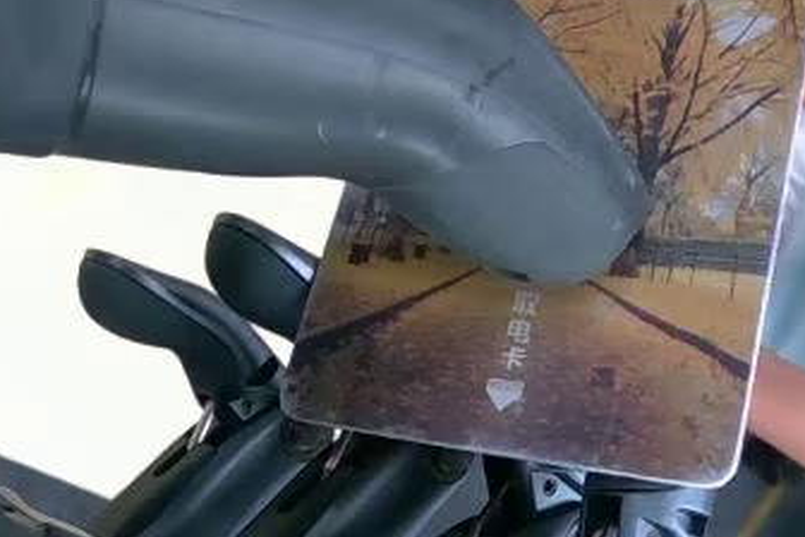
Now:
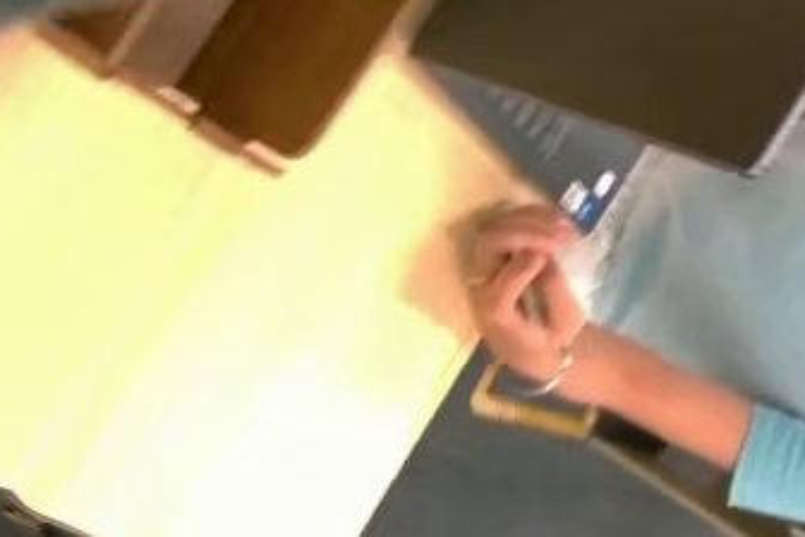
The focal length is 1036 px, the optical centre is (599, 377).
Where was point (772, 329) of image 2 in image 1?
out of view
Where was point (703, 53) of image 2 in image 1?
out of view
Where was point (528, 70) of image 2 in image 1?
out of view
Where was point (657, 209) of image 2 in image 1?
out of view
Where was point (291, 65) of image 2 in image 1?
out of view
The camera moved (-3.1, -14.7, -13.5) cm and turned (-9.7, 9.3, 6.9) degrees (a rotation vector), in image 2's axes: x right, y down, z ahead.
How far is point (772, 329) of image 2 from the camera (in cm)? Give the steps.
In image 1: out of view, so can't triangulate
Estimated depth ≈ 97.0 cm
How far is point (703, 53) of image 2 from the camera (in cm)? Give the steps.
In image 1: out of view, so can't triangulate
Estimated depth ≈ 37.6 cm
